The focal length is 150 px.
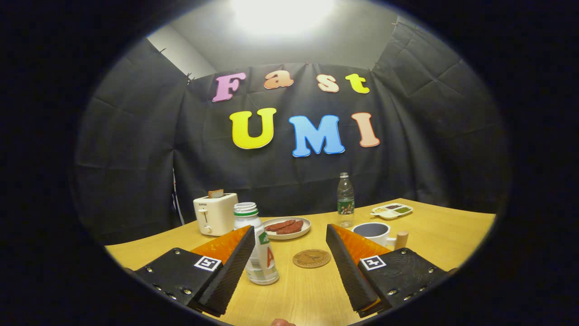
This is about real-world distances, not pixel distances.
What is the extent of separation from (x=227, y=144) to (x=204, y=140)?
0.184 m

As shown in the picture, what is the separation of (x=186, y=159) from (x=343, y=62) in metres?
1.656

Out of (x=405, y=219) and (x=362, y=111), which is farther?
(x=362, y=111)

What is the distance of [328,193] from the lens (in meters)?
0.876

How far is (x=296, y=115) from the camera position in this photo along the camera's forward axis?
3.054 feet

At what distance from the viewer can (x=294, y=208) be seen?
85.6cm

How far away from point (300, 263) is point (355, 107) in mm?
1120

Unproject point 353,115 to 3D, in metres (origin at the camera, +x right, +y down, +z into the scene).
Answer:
(0.426, -0.440, 0.943)

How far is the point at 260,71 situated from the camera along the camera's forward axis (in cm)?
97.8

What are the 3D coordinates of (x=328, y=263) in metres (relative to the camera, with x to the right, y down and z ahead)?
(0.070, 0.218, 0.235)

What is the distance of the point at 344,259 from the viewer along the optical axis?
3.20 inches

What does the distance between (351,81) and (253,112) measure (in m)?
0.871

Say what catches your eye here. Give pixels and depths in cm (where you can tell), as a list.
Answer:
- coaster (311, 258): 25.6 cm
- cup (373, 232): 23.6 cm
- worktop (443, 231)
- uncapped juice bottle (258, 246): 17.7 cm

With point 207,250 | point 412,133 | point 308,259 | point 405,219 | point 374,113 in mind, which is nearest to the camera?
point 207,250

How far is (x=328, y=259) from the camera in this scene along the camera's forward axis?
24.6 cm

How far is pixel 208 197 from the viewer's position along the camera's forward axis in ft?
1.553

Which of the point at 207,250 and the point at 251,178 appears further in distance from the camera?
the point at 251,178

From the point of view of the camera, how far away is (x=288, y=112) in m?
0.935
